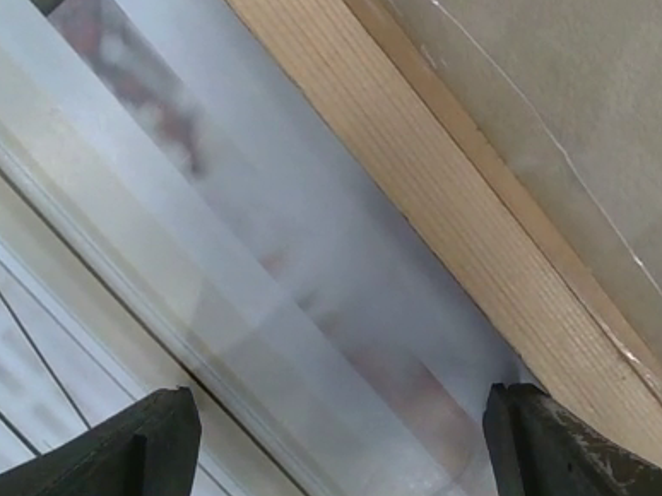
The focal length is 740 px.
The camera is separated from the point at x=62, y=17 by 14.1 centimetres.
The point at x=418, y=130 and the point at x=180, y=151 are 4.8 centimetres apart.
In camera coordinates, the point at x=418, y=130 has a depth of 12.5 centimetres.
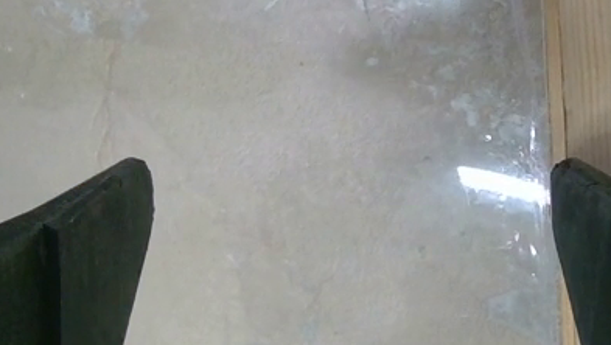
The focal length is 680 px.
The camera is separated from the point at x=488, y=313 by 20.4 centimetres.
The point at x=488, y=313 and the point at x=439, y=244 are 2.6 centimetres apart.
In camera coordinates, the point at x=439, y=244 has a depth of 20.0 centimetres.
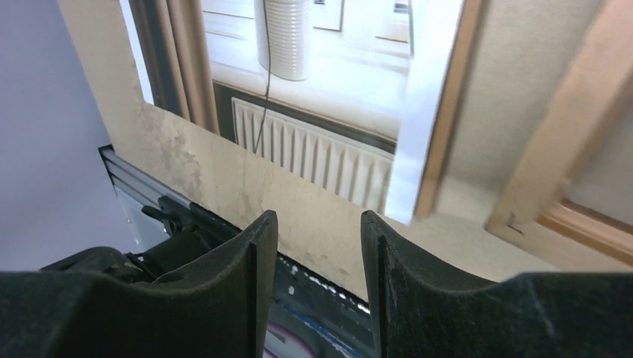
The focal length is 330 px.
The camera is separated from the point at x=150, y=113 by 35.2 centimetres.
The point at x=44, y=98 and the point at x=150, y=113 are 22.3 centimetres apart.
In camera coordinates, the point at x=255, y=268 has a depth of 10.1 centimetres.
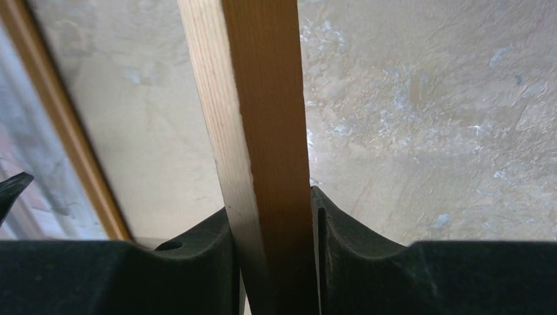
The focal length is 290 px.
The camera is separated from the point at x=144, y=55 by 24.2 centimetres.
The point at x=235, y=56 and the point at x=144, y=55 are 21.5 centimetres apart.
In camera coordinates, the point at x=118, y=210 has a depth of 36.3 centimetres.
